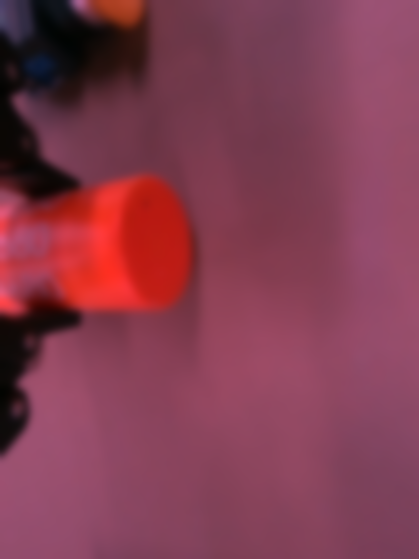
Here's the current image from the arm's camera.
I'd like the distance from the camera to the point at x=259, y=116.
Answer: 13.9 centimetres
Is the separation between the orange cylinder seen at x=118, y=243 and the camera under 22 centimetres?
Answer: yes
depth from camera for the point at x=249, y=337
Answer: 14.4 centimetres
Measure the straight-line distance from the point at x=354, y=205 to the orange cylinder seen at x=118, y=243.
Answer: 7.9 centimetres
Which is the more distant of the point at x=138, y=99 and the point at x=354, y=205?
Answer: the point at x=138, y=99
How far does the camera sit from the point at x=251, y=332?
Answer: 14.3 centimetres
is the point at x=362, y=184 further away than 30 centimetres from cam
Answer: no
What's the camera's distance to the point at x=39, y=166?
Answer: 12.3 centimetres
